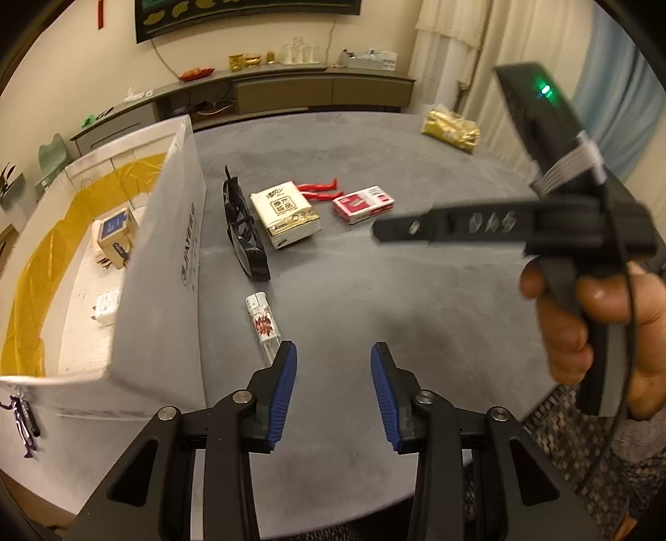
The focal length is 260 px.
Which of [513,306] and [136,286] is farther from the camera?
[513,306]

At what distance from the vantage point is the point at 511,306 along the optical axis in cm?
25.4

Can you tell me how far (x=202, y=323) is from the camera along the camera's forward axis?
0.22 meters

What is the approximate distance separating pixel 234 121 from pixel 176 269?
1507 mm

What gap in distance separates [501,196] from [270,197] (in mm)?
418

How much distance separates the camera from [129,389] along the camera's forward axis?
0.08 m

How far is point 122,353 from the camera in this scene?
0.274 ft

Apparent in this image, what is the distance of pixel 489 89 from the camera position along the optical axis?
3.874 feet

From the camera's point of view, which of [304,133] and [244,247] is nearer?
[244,247]

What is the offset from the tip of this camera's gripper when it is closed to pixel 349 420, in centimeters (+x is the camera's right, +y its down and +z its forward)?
(1.3, 7.5, 5.1)

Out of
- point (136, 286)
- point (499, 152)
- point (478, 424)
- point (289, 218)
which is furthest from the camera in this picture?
point (499, 152)

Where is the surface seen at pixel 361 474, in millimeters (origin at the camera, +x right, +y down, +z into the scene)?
(22, 148, 156)

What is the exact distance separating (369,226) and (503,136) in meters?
1.80

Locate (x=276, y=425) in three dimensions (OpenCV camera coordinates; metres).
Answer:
(-0.019, 0.048, 0.075)

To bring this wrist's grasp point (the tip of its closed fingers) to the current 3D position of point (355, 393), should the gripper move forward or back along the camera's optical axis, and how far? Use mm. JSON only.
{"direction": "forward", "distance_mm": 64}

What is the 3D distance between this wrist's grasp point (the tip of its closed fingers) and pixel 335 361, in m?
0.09

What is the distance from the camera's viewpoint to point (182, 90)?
939mm

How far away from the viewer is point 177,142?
0.630 ft

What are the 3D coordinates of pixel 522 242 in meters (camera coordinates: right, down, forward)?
(0.076, -0.016, 0.082)

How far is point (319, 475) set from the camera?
154 mm

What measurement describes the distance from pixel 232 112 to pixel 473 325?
1.62m

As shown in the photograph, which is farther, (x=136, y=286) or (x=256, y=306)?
(x=256, y=306)

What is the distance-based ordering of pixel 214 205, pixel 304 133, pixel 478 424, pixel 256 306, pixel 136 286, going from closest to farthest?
pixel 478 424, pixel 136 286, pixel 256 306, pixel 214 205, pixel 304 133

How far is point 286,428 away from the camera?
174 mm

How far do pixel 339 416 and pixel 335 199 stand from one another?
0.24 metres

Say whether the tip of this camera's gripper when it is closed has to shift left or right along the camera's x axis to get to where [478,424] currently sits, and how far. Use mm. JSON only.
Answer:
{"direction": "right", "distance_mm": 48}

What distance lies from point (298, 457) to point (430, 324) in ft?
0.56
